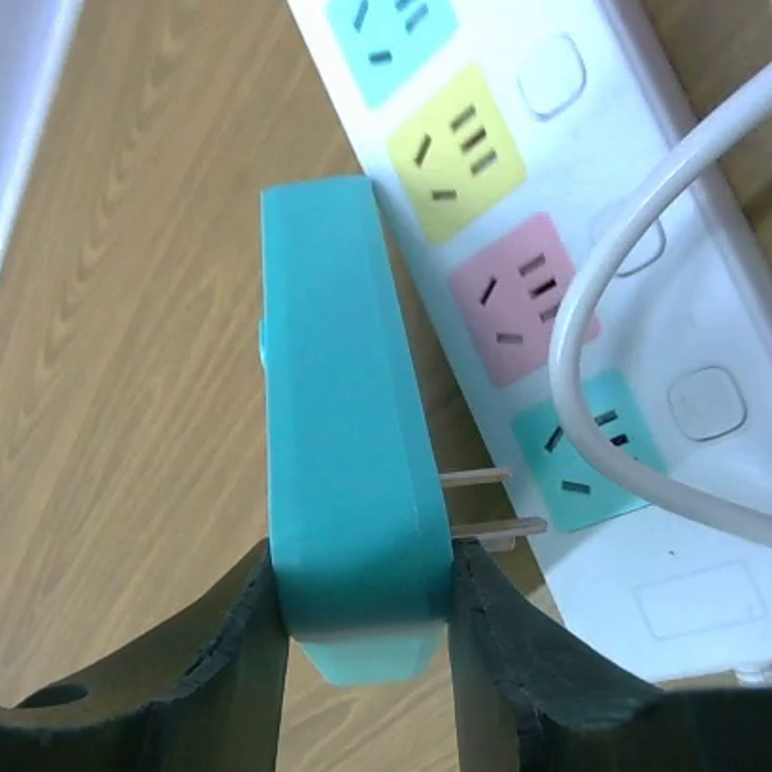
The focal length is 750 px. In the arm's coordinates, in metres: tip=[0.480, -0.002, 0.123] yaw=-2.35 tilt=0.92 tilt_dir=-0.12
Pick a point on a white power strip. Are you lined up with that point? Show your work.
White power strip: at (501, 121)
Going straight down, the gripper lands at: (372, 555)
Gap right in the image ≈ -0.009 m, ignoring height (the point only appears right of the landing spot because of the viewpoint)
Gap up in the image ≈ 0.093 m
Image right, in the arm's axes = (cos(yaw), sin(yaw)) = (cos(-2.35), sin(-2.35)) = (-0.703, -0.711)
Image up, in the arm's axes = (-sin(yaw), cos(yaw)) = (0.711, -0.703)
Move = gap right * image right + gap up * image up = -0.009 * (-0.703, -0.711) + 0.093 * (0.711, -0.703) = (0.072, -0.059) m
New position = tip + move = (0.480, -0.002) + (0.072, -0.059) = (0.552, -0.061) m
Distance to move = sqrt(0.072^2 + (-0.059)^2) = 0.093 m
Lined up (within 0.02 m)? 0.093 >= 0.02, so no
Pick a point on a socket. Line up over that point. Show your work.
Socket: at (455, 155)
Going straight down, the gripper lands at: (372, 555)
Gap right in the image ≈ -0.023 m, ignoring height (the point only appears right of the landing spot because of the viewpoint)
Gap up in the image ≈ 0.087 m
Image right, in the arm's axes = (cos(yaw), sin(yaw)) = (cos(-2.35), sin(-2.35)) = (-0.703, -0.711)
Image up, in the arm's axes = (-sin(yaw), cos(yaw)) = (0.711, -0.703)
Move = gap right * image right + gap up * image up = -0.023 * (-0.703, -0.711) + 0.087 * (0.711, -0.703) = (0.078, -0.045) m
New position = tip + move = (0.480, -0.002) + (0.078, -0.045) = (0.558, -0.047) m
Distance to move = sqrt(0.078^2 + (-0.045)^2) = 0.090 m
Lined up before moving (within 0.02 m)? 0.090 >= 0.02, so no
